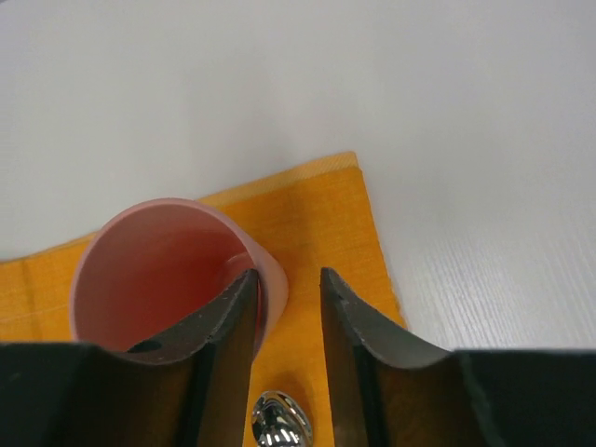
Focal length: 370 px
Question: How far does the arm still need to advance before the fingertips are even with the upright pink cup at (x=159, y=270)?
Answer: about 3.5 centimeters

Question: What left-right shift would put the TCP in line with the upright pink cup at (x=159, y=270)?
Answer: 7.6 centimeters to the left

